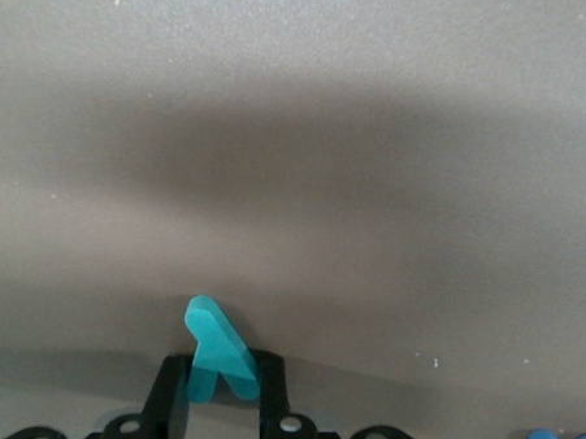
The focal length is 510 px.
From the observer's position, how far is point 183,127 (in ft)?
0.432

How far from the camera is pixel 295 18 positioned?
0.124 m

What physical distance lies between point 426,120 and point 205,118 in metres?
0.058

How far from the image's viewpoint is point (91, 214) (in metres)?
0.139

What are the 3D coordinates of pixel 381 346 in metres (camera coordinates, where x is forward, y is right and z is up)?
(0.156, 0.026, -0.038)

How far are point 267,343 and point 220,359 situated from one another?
1.5 cm

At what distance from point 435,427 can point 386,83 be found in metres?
0.109

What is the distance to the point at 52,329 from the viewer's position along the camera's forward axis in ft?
0.491

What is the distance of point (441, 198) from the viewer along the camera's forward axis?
0.141m

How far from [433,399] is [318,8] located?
4.76 inches

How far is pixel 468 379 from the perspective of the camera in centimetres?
16.1

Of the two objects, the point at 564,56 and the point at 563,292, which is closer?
the point at 564,56

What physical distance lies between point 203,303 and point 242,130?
51mm

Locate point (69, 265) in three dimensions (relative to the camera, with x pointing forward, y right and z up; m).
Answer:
(0.143, -0.065, -0.014)

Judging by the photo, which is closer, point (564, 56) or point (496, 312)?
point (564, 56)

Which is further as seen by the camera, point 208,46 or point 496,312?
point 496,312

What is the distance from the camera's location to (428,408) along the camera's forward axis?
16.4cm

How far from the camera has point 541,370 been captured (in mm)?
160

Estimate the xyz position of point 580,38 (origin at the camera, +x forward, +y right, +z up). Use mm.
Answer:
(128, 71, 45)

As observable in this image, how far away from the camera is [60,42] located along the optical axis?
0.123 m

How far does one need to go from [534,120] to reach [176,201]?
0.098 metres
